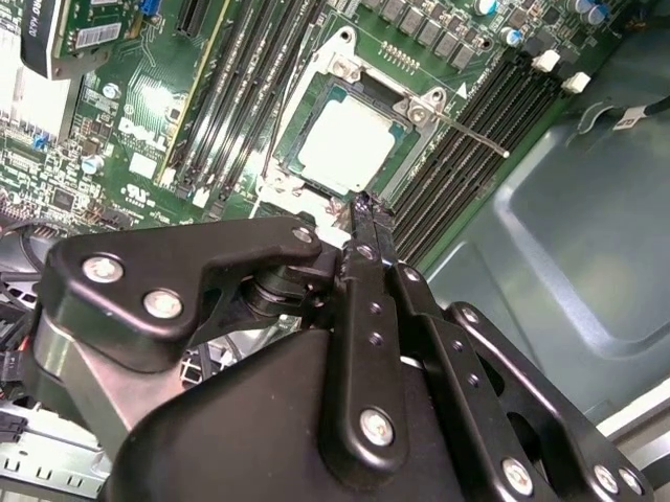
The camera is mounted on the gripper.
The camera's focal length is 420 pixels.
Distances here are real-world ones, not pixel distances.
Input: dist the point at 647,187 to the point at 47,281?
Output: 19.8 centimeters.
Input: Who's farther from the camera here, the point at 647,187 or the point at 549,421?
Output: The point at 647,187.
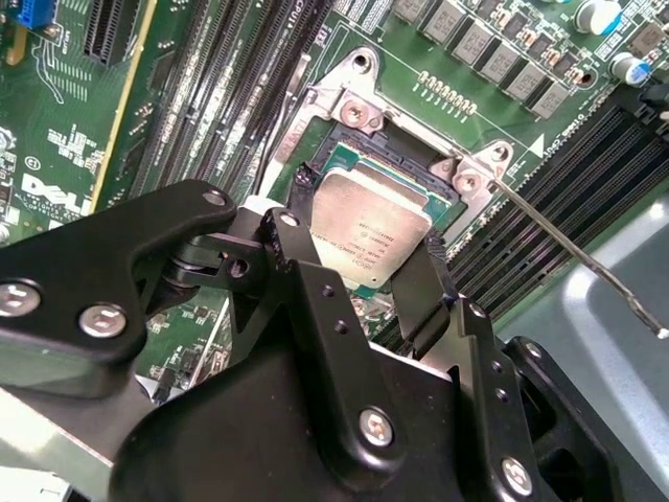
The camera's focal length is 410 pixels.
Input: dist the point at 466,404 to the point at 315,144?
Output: 9.2 centimeters.
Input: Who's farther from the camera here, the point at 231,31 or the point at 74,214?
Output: The point at 74,214.
